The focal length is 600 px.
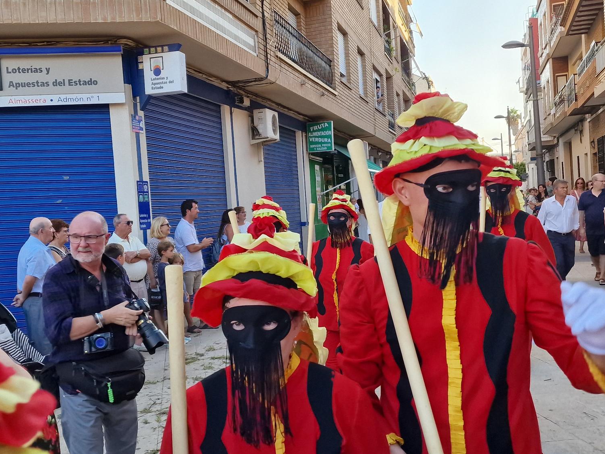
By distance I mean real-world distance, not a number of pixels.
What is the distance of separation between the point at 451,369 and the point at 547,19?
36.5 metres

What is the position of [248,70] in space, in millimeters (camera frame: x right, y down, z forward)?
(-961, -2764, 10587)

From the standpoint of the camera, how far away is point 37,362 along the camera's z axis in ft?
13.4

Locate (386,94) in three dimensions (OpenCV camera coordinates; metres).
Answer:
(3.49, -5.52, 25.16)

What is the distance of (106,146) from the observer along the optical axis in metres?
8.48

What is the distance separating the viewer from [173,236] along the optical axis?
9477mm

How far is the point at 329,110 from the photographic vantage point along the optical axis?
15404 mm

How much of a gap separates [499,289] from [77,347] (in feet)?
7.40

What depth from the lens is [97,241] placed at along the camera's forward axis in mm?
3270

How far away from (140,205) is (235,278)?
7.18m

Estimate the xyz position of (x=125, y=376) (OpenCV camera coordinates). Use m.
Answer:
(-0.97, 0.82, 3.24)

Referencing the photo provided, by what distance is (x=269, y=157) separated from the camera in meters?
13.9

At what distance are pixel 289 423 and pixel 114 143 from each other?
745 centimetres

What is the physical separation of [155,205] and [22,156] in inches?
79.2

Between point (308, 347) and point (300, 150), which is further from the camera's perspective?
point (300, 150)

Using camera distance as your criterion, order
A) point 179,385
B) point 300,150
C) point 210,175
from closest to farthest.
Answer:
point 179,385 < point 210,175 < point 300,150

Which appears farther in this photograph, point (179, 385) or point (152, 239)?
point (152, 239)

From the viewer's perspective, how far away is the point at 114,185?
852 cm

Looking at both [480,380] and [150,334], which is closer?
[480,380]

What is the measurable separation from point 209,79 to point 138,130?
2559 millimetres

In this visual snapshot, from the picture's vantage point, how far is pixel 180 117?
10.1m

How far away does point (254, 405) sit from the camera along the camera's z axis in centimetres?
170

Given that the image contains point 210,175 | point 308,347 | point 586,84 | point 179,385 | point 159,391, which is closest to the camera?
point 179,385
